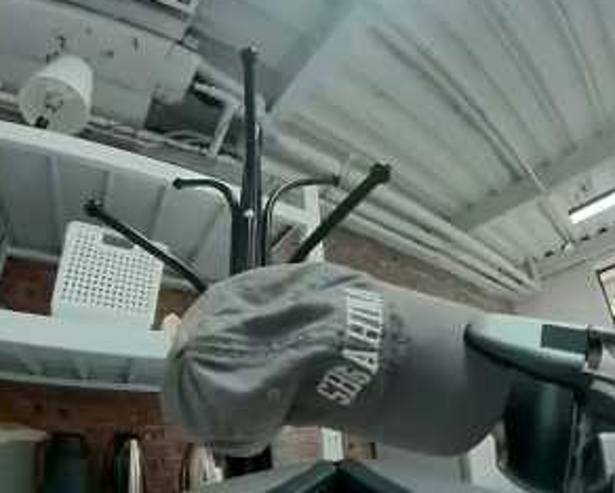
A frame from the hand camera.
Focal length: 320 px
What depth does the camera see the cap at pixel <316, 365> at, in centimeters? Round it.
About 18 centimeters.
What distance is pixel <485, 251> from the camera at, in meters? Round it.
It's roughly 2.44 meters from the lens.
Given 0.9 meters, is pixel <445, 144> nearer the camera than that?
no
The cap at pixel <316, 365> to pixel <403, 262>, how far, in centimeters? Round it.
About 230 centimeters, straight-line.
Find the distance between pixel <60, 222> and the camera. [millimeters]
844 millimeters or so.
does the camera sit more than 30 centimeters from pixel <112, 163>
yes
